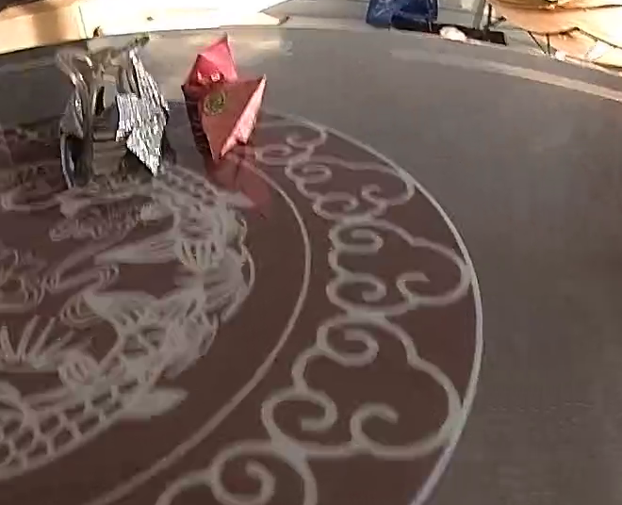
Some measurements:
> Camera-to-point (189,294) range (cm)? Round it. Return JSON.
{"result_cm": 19}
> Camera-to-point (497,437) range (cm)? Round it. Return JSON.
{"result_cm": 14}
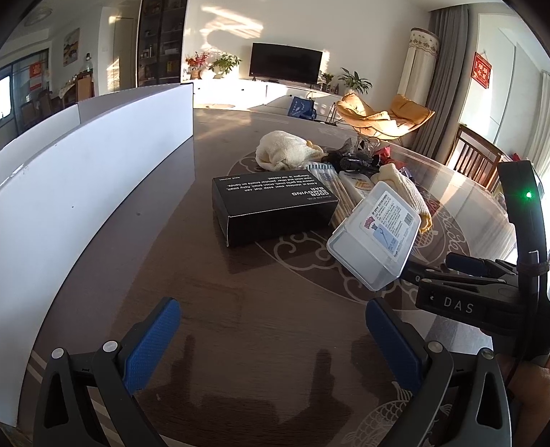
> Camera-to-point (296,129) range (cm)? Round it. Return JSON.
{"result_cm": 44}
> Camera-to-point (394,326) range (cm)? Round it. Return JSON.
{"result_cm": 7}
